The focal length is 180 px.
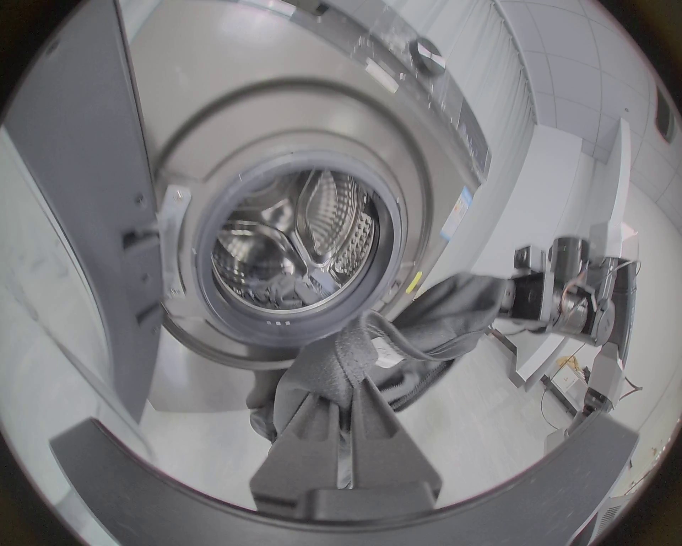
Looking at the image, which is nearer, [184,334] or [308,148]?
[308,148]

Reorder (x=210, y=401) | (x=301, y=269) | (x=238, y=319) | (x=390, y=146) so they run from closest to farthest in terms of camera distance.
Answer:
(x=390, y=146), (x=238, y=319), (x=210, y=401), (x=301, y=269)

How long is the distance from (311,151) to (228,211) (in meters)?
0.108

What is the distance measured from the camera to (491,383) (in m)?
0.997

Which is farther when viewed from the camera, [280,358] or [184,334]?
[280,358]

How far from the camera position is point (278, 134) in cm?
15.4

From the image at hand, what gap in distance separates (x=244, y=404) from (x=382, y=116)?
0.654m

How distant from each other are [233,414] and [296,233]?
0.549m

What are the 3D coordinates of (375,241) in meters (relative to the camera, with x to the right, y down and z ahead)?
(0.071, -0.063, 0.374)

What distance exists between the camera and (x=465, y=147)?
0.796 ft

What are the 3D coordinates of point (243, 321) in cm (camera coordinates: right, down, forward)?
(-16.1, 8.2, 27.9)

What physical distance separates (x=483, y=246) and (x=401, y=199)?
244.1cm

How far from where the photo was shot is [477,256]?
205.4cm

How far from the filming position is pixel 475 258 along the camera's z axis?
2019 mm

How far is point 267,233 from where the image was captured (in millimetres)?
484

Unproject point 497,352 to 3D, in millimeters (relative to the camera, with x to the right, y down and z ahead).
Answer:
(1718, 883, 1535)

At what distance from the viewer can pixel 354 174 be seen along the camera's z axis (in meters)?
0.207

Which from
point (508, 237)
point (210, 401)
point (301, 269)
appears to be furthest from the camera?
point (508, 237)

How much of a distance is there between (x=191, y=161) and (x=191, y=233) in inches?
2.88

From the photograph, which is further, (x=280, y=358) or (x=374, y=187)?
(x=280, y=358)

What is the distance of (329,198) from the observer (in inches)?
21.31

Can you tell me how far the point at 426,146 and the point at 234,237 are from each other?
49.2 cm

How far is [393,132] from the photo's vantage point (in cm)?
19.9
